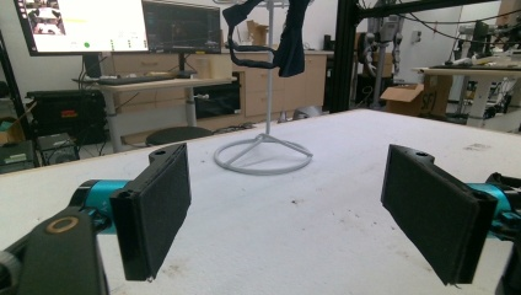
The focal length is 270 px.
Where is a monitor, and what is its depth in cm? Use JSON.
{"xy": [183, 25], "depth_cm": 182.1}
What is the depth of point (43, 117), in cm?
222.4
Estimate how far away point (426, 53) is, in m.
4.620
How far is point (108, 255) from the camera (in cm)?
19.3
